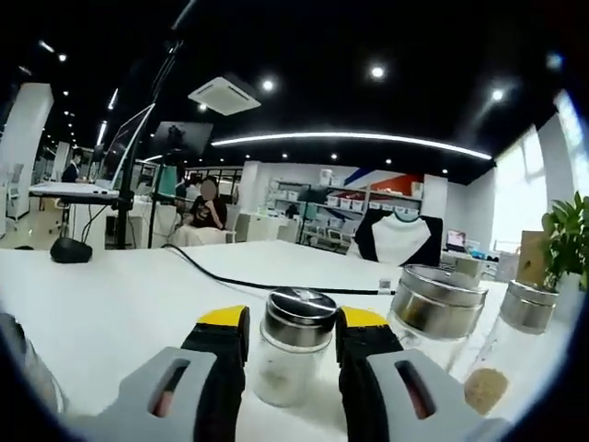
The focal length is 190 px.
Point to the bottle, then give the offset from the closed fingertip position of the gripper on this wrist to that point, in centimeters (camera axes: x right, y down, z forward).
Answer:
(293,358), offset (-1.1, 2.3, -3.7)

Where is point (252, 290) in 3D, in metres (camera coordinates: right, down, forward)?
(-0.068, 0.117, 0.309)

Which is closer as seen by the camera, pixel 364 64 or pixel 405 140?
pixel 364 64

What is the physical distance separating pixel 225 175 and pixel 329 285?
5.683 meters

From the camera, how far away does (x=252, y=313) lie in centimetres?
23.4

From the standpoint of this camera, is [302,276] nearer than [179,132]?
Yes

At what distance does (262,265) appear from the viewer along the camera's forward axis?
469 millimetres

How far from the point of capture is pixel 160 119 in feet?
11.451

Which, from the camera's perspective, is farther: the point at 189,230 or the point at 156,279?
the point at 189,230

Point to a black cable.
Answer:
(241,283)

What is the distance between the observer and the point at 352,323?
83mm

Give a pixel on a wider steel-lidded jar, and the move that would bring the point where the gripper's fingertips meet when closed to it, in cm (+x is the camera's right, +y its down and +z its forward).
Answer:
(434, 308), offset (4.9, -1.8, -6.8)

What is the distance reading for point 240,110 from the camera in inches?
111.84

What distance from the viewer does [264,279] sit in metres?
0.375

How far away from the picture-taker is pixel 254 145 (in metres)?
5.312

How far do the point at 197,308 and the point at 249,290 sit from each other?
0.359ft

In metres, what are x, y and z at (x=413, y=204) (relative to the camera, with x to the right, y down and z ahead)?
(2.946, -0.400, 4.075)

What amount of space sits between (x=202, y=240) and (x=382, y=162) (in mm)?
4759

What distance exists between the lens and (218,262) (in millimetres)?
416

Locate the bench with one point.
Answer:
(110, 313)

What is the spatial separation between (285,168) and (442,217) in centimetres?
450.3
